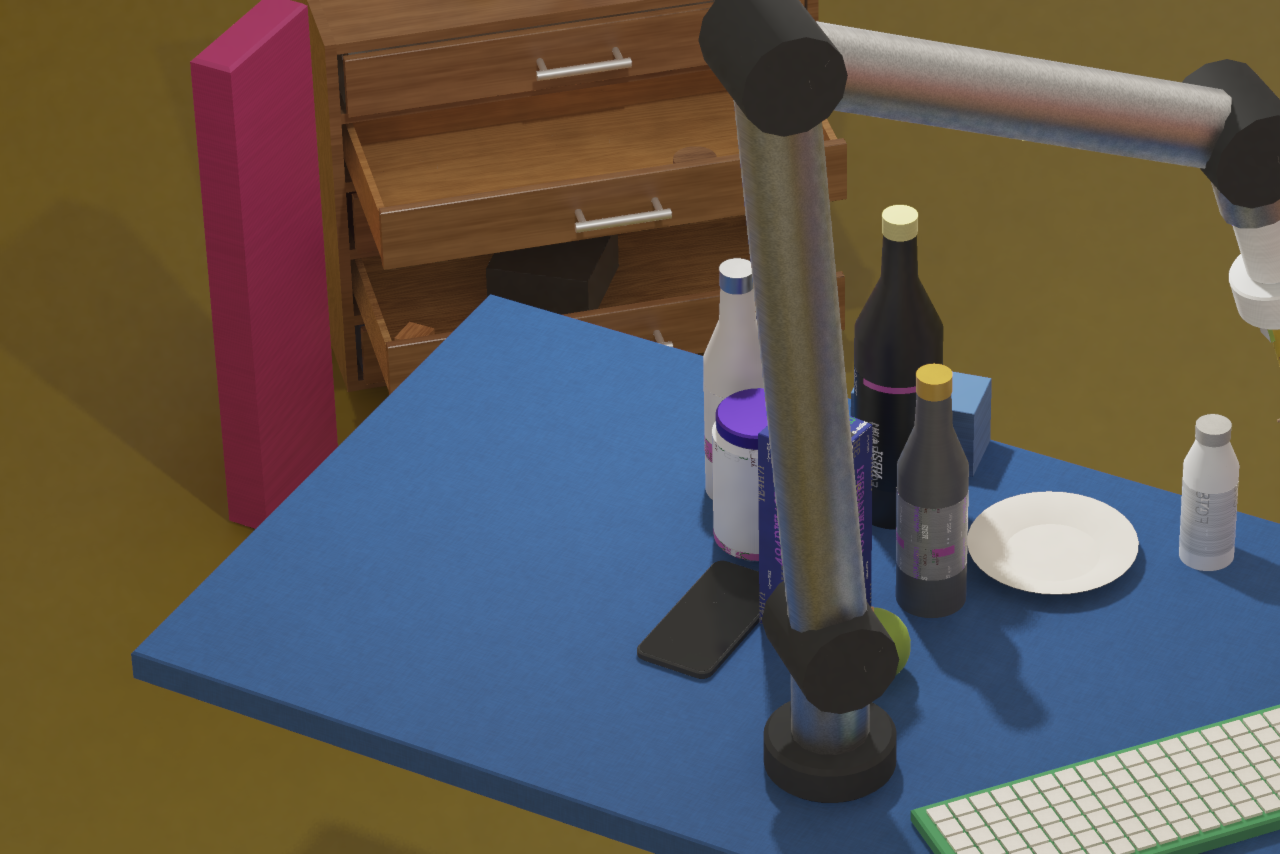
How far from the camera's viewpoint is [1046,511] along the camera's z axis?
171.04 inches

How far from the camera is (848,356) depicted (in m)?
5.78

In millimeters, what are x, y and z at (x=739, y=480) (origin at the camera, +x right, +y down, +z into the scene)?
(85, 45, 4257)

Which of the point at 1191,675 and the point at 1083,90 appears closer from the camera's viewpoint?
the point at 1083,90

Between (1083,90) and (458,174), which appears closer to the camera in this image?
(1083,90)

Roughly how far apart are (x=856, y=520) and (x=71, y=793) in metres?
1.48

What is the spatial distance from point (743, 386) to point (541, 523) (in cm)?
22.0

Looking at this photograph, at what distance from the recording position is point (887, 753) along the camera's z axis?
4.04 m

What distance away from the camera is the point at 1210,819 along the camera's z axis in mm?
3992

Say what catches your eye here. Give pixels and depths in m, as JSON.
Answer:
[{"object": "bottle", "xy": [932, 504], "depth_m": 4.171}]

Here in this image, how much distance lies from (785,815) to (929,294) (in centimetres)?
191.9

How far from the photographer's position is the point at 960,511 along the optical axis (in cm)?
418.8

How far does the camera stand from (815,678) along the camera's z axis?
3968mm

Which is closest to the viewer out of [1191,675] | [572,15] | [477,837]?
[1191,675]

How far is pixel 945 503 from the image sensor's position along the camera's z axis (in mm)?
4173

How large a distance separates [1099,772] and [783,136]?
67.5 centimetres

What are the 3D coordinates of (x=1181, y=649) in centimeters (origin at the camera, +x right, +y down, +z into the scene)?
(45.4, 18.6, 419.9)

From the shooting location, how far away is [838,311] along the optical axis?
381.1cm
